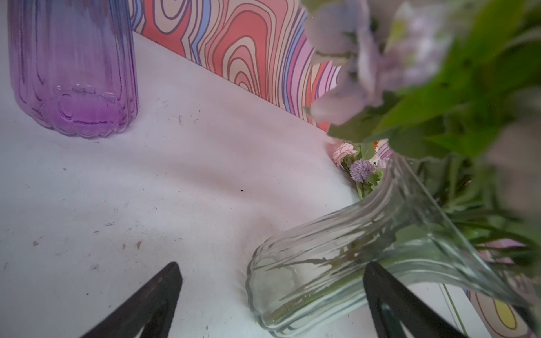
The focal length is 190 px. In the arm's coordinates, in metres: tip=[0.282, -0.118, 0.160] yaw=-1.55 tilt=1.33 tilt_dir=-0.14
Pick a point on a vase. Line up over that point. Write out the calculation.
Vase: pixel (72, 67)
Where the gripper would land: (185, 323)
Error right in the image ≈ -0.176 m
Error up in the image ≈ 0.148 m
Image right, in the arm's axes = (cos(yaw), sin(yaw)) = (cos(-1.55), sin(-1.55)) = (0.021, -1.000)
Image up, in the arm's axes = (-sin(yaw), cos(yaw)) = (1.000, 0.021)
Move = error right · image right + error up · image up = -0.176 · (0.021, -1.000) + 0.148 · (1.000, 0.021) = (0.144, 0.179) m
New position = tip + move = (0.282, -0.118) + (0.144, 0.179) = (0.426, 0.061) m
Length of the move = √(0.144² + 0.179²) = 0.230 m
Lined up already (within 0.02 m)? 0.230 ≥ 0.02, so no
